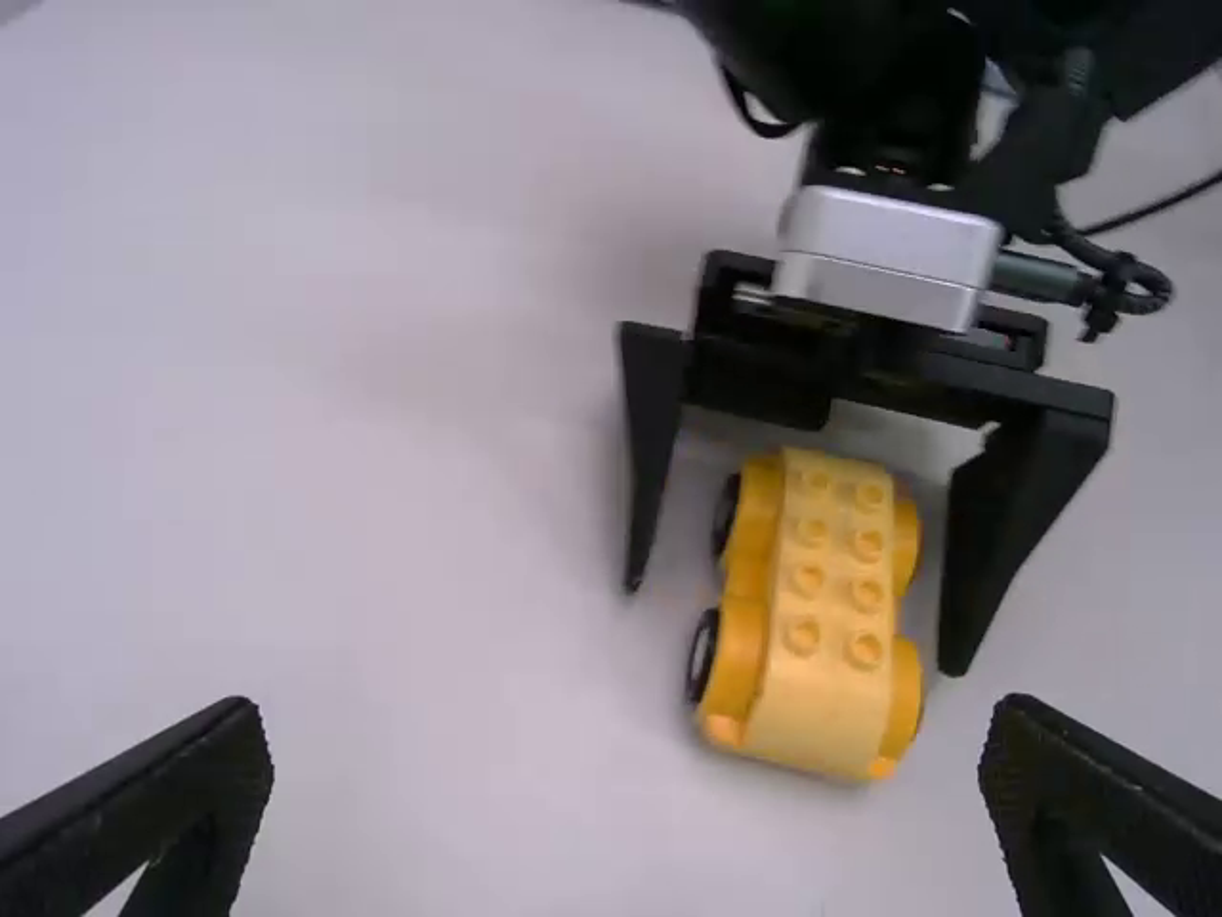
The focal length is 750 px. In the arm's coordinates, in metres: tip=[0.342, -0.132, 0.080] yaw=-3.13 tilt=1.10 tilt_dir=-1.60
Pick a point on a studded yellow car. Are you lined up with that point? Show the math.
Studded yellow car: pixel (823, 602)
Where the gripper would land, going straight down: (601, 875)
Error right in the image ~ 0.057 m
Error up in the image ~ 0.059 m
Image right, in the arm's axes = (cos(yaw), sin(yaw)) = (cos(-3.13), sin(-3.13)) = (-1.000, -0.012)
Image up, in the arm's axes = (-sin(yaw), cos(yaw)) = (0.012, -1.000)
Move = error right * image right + error up * image up = 0.057 * (-1.000, -0.012) + 0.059 * (0.012, -1.000) = (-0.056, -0.060) m
Goal = tip + move = (0.342, -0.132) + (-0.056, -0.060) = (0.286, -0.192) m
Distance to move = sqrt((-0.056)**2 + (-0.060)**2) = 0.082 m
Lined up (within 0.02 m)? 0.082 >= 0.02, so no
